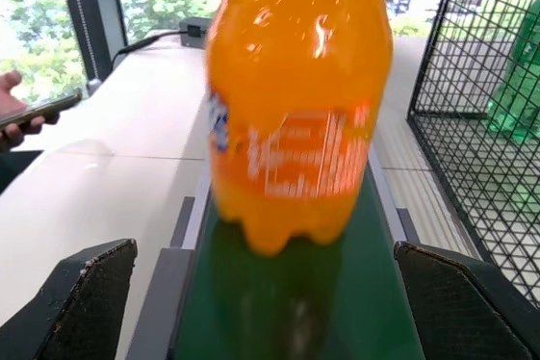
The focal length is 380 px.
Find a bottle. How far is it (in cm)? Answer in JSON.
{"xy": [299, 59], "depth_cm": 12.0}
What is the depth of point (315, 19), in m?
0.12
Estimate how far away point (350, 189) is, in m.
0.15
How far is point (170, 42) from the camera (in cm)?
58.8
